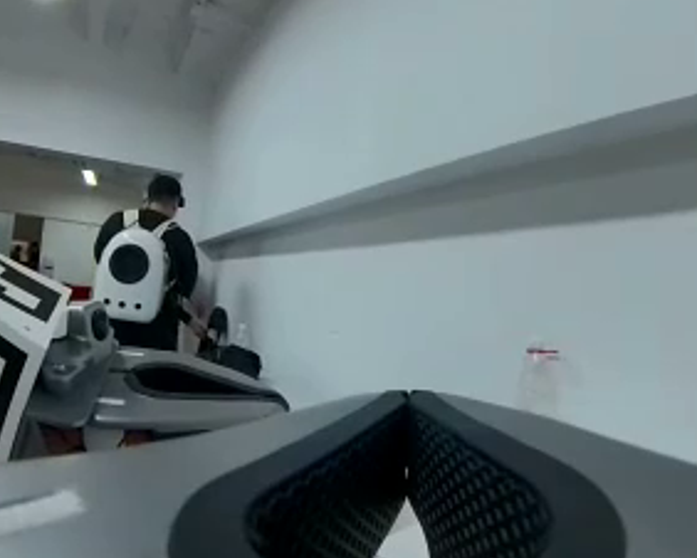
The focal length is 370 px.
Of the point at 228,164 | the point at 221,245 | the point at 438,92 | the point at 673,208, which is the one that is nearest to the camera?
the point at 673,208

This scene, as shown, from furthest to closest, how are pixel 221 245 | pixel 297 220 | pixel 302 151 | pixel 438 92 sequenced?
pixel 221 245
pixel 297 220
pixel 302 151
pixel 438 92

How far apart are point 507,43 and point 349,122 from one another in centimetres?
62.9

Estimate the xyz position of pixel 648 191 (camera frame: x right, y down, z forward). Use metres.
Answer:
(0.573, -0.155, 0.555)

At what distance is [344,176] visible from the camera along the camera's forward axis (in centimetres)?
117.6

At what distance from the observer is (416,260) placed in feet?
3.638

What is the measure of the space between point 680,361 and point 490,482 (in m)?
0.715

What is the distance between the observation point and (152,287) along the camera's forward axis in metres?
1.601

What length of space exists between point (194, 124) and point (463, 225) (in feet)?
10.504

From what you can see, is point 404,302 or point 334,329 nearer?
point 404,302

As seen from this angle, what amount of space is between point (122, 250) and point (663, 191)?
1.870 m

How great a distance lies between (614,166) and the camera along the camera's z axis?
2.009 feet

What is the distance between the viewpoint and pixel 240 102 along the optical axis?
2425mm

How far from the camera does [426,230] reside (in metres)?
1.079

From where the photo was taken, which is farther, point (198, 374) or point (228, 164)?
point (228, 164)

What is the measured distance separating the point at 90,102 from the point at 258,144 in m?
2.109

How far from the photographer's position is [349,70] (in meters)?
1.202

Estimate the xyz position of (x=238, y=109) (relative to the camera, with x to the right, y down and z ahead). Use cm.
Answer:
(-80.4, -115.8, 243.9)

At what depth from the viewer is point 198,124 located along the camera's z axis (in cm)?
329.8

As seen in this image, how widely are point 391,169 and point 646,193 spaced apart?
2.079 ft

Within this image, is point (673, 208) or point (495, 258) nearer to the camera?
point (673, 208)

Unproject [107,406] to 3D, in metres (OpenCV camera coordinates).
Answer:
(-0.122, 0.066, 0.177)

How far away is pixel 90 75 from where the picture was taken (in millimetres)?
2750
